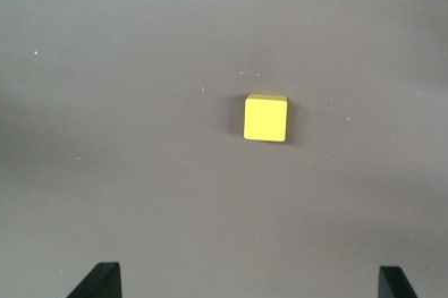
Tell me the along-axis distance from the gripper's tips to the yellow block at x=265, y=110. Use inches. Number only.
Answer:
14.5
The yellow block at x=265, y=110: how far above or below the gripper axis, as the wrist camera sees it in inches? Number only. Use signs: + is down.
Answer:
-1.0
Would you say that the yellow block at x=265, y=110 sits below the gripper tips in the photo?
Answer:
no
